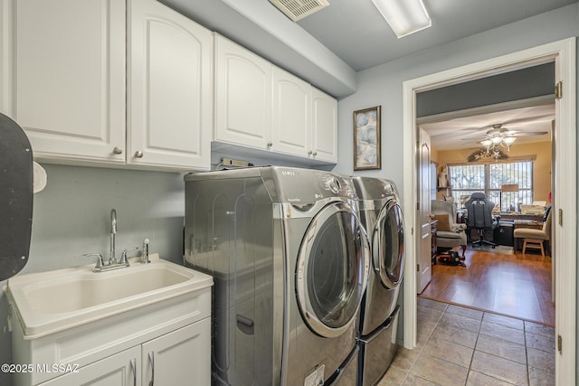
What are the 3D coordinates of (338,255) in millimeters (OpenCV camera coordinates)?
(263, 333, 1440)

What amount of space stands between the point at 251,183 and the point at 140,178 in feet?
2.69

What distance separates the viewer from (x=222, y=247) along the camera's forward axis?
138cm

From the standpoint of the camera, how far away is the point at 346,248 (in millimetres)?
1462

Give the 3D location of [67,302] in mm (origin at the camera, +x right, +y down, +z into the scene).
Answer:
(-1053, 519, 1278)

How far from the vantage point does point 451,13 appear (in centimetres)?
173

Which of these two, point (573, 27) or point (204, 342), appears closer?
point (204, 342)

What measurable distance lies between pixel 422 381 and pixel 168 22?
2686mm

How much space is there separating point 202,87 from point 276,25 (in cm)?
61

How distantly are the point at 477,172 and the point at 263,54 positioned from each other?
26.1 feet

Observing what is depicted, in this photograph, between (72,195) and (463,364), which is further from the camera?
(463,364)

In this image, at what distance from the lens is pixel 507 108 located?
271 centimetres

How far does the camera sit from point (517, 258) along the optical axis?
16.6 feet

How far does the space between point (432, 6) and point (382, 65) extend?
0.74 meters

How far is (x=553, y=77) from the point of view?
246 centimetres

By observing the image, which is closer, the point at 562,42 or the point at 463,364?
the point at 562,42

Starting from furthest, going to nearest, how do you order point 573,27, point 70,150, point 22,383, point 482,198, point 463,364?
1. point 482,198
2. point 463,364
3. point 573,27
4. point 70,150
5. point 22,383

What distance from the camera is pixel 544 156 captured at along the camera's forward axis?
6.61 metres

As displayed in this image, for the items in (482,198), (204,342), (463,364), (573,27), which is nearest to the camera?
(204,342)

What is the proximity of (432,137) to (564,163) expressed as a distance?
4.78 m

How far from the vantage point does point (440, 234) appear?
4719 millimetres

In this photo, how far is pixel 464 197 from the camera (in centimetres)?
765

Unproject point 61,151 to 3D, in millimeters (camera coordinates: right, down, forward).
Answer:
(-899, -164, 1062)
